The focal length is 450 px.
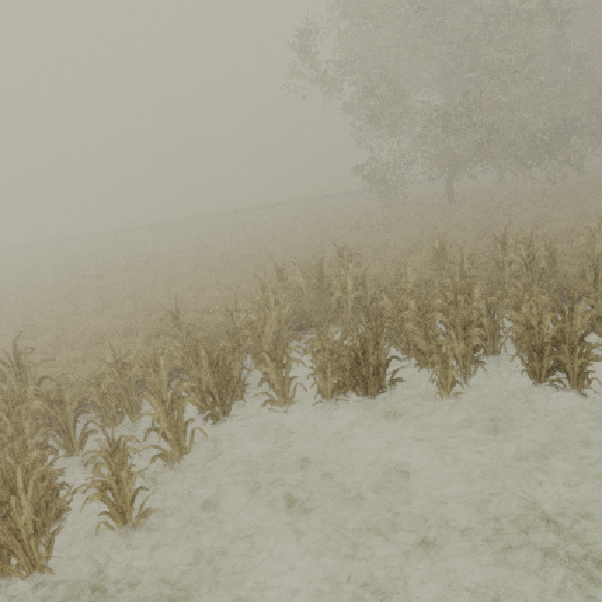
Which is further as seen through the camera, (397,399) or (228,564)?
(397,399)

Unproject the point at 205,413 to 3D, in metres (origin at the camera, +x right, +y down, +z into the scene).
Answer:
(-1.73, 2.06, 8.42)

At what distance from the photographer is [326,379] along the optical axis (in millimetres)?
7849

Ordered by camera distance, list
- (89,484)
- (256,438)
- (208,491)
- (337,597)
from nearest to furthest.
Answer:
(337,597) → (89,484) → (208,491) → (256,438)

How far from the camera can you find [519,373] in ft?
27.3

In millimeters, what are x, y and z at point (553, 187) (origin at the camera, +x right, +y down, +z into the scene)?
(14091, -6330, 24133)

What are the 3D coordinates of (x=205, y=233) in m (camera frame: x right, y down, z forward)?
(-6.19, -4.45, 29.79)

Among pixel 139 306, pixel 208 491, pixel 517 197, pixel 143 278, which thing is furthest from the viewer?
pixel 517 197

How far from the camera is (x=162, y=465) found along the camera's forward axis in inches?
301

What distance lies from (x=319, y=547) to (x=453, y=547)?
1657mm

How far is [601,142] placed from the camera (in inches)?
921

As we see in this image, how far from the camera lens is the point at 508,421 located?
23.7 feet

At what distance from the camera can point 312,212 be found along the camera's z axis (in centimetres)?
3247

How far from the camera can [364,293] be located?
33.8 ft

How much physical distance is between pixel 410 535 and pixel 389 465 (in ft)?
4.41

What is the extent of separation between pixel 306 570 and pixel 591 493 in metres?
3.77

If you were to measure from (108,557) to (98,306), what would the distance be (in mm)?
11699

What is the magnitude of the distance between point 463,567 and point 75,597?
4619 mm

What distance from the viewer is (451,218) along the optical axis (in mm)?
20006

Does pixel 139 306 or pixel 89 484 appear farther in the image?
pixel 139 306

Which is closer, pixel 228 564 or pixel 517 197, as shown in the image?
pixel 228 564

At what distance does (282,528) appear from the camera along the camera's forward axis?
615 cm
